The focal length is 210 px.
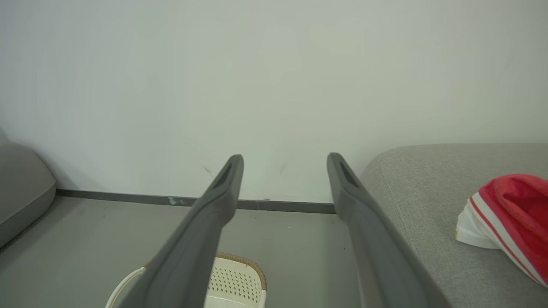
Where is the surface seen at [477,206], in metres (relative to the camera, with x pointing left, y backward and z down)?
(-0.201, -0.198, 0.053)

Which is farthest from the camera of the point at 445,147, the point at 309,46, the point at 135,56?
the point at 135,56

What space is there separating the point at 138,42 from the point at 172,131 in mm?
250

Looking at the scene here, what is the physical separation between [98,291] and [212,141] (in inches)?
20.94

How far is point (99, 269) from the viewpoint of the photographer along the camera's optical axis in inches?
24.68

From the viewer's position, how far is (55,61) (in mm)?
591

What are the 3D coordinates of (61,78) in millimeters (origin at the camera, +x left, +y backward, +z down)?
(652, -621, -231)

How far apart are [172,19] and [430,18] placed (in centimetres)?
53.0

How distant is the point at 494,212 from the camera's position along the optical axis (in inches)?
7.15

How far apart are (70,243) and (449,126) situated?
4.004 ft

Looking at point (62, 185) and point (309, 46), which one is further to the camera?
point (62, 185)

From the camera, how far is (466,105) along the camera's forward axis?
44.3 cm

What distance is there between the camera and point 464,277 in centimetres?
19.5

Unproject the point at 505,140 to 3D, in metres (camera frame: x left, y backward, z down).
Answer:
(-0.541, -0.462, -0.029)

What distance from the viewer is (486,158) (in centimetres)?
31.8

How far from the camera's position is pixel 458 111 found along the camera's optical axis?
1.488 ft

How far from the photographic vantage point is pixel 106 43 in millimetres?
533

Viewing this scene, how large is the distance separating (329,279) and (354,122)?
0.40 meters

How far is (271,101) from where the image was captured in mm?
531

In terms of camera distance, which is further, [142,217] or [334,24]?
[142,217]

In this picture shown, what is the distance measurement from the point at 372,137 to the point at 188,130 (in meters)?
0.51

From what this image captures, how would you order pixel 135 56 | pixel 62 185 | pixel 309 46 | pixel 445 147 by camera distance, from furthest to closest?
pixel 62 185, pixel 135 56, pixel 309 46, pixel 445 147

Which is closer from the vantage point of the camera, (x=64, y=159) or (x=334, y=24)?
(x=334, y=24)
